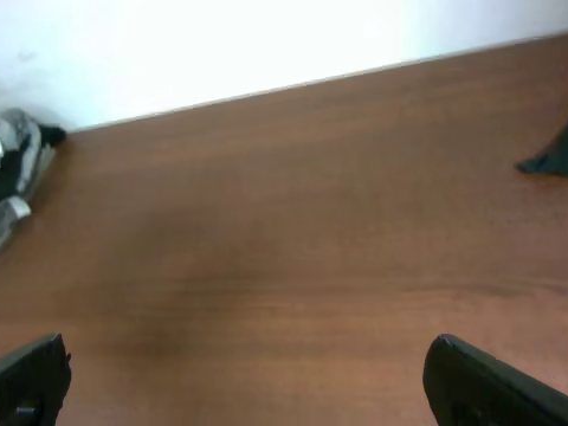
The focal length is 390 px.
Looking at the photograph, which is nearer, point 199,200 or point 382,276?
point 382,276

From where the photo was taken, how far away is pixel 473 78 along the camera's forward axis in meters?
0.604

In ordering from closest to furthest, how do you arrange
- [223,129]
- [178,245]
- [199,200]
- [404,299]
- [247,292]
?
[404,299], [247,292], [178,245], [199,200], [223,129]

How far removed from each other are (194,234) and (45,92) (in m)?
0.455

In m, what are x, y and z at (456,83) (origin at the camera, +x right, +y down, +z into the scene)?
(0.259, -0.197, 0.607)

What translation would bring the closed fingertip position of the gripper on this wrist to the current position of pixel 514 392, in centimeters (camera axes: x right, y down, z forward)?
(4.9, -0.4, -2.5)

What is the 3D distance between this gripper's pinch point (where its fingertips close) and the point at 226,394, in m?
0.348

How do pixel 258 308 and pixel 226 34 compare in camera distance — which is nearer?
pixel 258 308

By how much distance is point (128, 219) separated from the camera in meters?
0.584

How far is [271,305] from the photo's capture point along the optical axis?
1.476 ft

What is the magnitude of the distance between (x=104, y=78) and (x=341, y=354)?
2.023 feet

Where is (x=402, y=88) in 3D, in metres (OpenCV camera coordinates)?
(0.186, -0.198, 0.626)

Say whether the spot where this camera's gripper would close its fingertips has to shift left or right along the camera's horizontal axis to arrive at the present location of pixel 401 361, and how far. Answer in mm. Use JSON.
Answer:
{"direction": "right", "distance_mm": 124}

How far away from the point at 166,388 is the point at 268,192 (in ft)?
0.942

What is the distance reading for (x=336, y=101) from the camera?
2.109 feet

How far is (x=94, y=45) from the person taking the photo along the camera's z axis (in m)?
0.625

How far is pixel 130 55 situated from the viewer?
640 mm

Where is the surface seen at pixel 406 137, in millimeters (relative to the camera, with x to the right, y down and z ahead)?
(171, -107, 562)

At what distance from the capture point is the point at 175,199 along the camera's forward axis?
1.932 feet

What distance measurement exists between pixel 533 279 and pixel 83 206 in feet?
2.088

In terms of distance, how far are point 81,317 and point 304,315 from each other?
30.3 cm

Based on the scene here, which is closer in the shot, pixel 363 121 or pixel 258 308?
pixel 258 308

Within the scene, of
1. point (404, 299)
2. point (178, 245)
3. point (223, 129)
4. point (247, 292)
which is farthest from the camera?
point (223, 129)

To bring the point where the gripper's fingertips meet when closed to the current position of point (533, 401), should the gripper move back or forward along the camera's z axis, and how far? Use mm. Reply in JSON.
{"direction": "back", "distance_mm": 29}

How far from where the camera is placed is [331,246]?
48.1cm

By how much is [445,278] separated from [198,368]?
288 millimetres

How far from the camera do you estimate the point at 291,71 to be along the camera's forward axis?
66.9 cm
